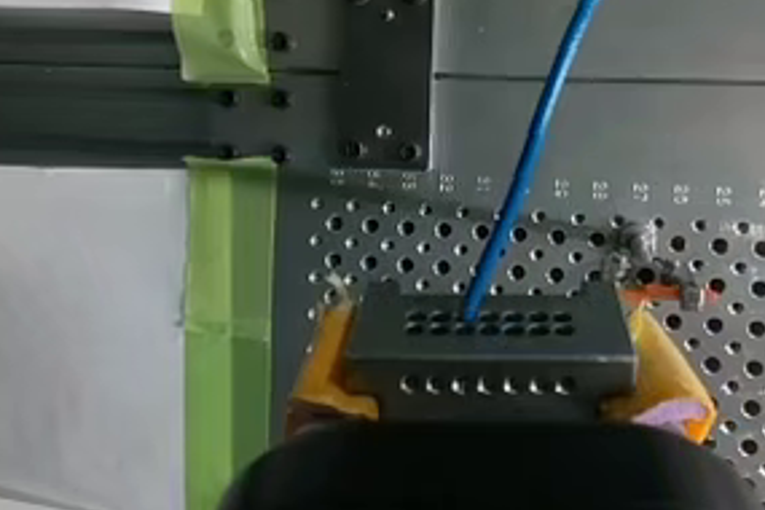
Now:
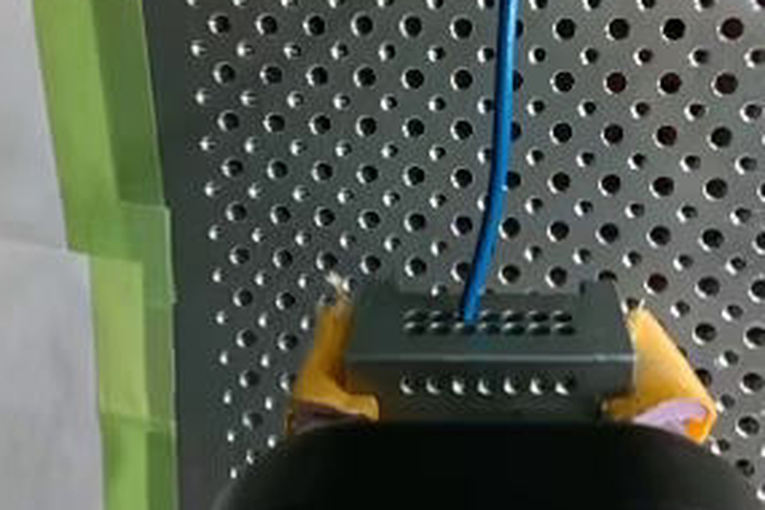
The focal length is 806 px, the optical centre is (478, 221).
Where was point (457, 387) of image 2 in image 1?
moved
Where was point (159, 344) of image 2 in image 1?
out of view
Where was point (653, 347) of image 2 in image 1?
on the gripper
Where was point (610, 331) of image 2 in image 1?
on the gripper
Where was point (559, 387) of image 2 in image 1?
moved
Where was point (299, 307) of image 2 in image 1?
out of view
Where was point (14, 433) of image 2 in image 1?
out of view
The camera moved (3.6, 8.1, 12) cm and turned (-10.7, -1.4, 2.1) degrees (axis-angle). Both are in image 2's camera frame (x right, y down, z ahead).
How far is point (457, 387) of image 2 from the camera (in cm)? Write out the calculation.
Match in image 1: it moved, so can't triangulate
Depth by eye ≈ 11.5 cm
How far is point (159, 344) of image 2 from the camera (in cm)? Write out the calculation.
Match in image 1: out of view, so can't triangulate
Depth by eye ≈ 37.7 cm
